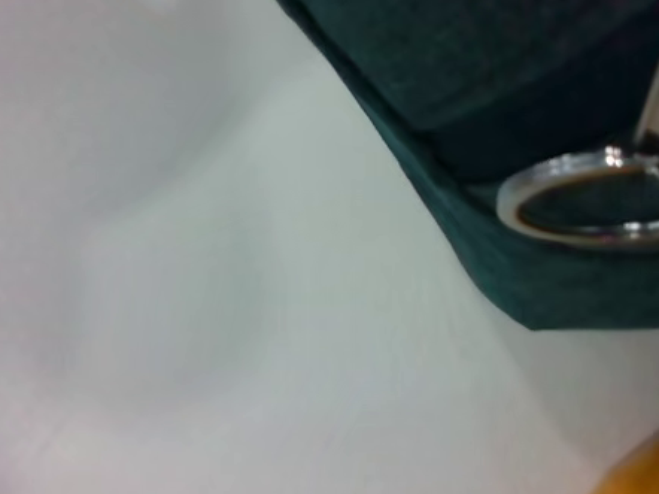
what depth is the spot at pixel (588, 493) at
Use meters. 0.210 m
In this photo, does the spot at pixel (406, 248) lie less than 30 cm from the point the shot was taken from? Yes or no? yes
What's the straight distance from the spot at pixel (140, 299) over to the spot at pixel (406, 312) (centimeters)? 6.6 cm
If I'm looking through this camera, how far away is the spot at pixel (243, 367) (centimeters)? 22.3 cm
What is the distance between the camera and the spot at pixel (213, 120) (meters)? 0.233 m
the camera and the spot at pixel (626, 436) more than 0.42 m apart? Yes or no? no
